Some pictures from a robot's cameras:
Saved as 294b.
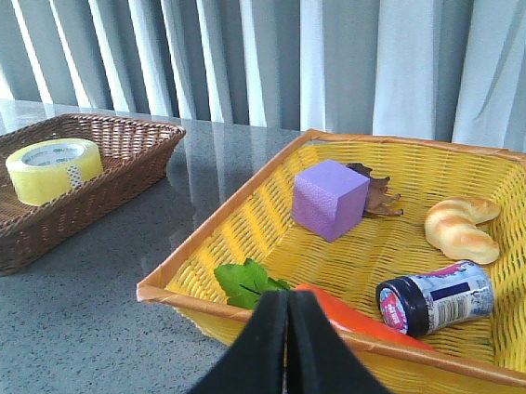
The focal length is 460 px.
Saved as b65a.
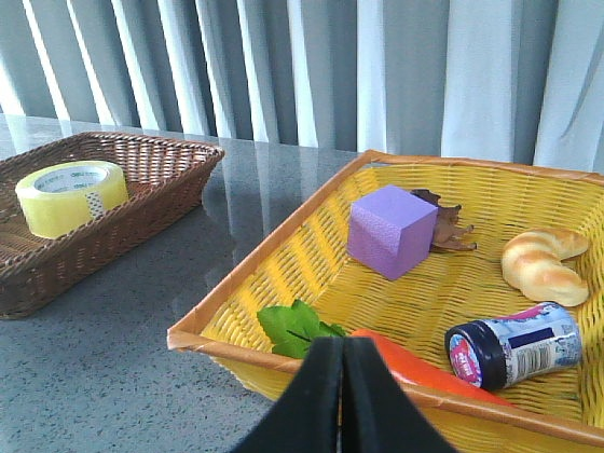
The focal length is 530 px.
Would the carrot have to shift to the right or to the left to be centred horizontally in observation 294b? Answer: Left
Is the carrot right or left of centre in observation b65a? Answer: Right
